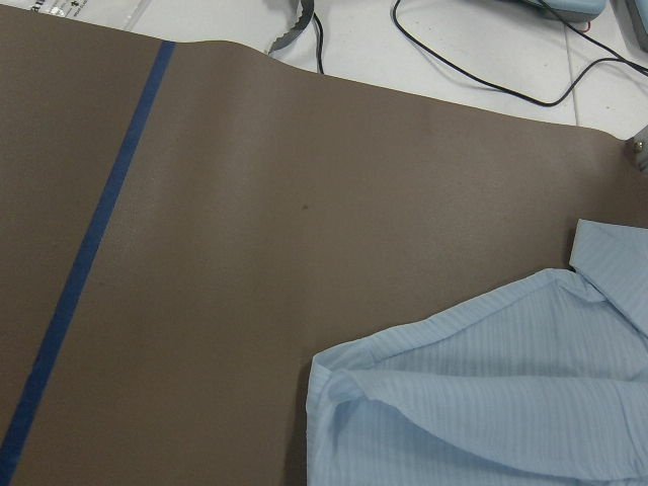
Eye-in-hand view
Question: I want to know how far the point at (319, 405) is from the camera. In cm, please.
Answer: Roughly 25.7 cm

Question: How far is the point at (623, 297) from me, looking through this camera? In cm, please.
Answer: Roughly 31.3 cm

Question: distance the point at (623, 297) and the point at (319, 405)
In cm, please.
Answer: Roughly 21.6 cm

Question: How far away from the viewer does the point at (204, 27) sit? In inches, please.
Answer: Roughly 19.5 in

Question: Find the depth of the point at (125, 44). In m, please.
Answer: Roughly 0.340 m

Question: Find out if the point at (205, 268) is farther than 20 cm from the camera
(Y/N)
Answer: Y

